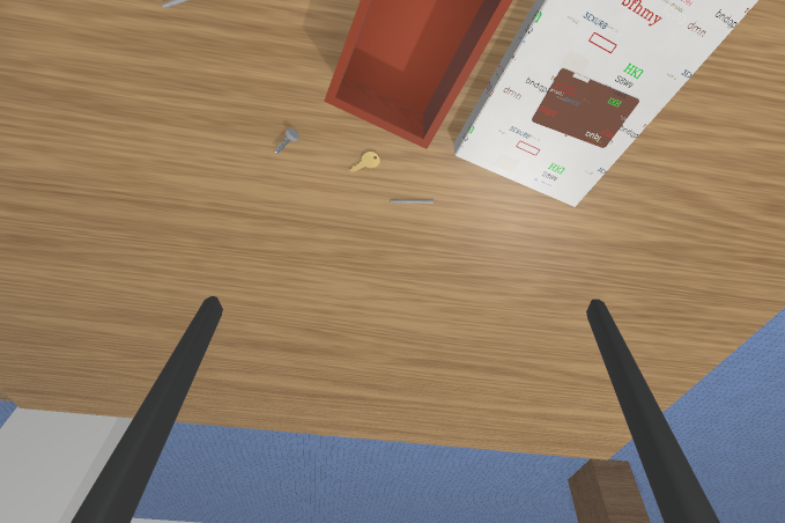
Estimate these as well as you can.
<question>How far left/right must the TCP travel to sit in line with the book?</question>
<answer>Right: 0.167 meters.</answer>
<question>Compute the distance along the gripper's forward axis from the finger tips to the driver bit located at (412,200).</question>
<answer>0.330 meters.</answer>
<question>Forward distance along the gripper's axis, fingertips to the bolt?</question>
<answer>0.320 meters.</answer>
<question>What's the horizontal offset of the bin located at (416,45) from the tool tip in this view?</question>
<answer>Right: 0.003 meters.</answer>
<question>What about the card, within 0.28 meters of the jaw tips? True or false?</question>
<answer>False.</answer>
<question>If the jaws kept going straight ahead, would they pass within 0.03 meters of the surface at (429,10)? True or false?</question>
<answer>True.</answer>
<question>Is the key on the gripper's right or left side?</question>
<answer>Left.</answer>
